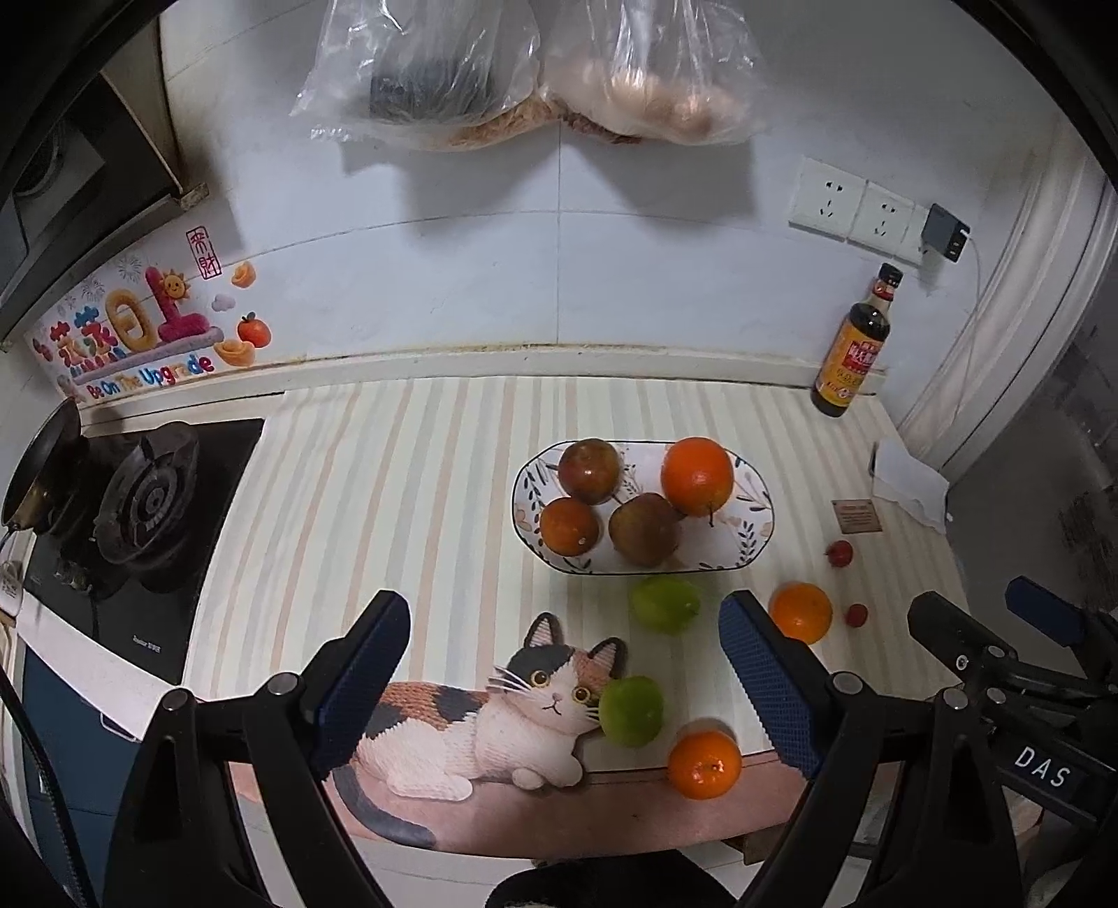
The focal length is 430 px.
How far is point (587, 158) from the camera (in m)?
0.339
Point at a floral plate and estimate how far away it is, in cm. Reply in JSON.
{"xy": [731, 540], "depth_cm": 42.0}
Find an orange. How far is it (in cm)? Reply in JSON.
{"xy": [704, 764], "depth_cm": 26.4}
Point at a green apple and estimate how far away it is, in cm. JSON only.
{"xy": [665, 603], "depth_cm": 34.5}
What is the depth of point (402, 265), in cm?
43.4
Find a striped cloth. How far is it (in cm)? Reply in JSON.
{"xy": [370, 487], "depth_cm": 46.2}
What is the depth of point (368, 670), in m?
0.084
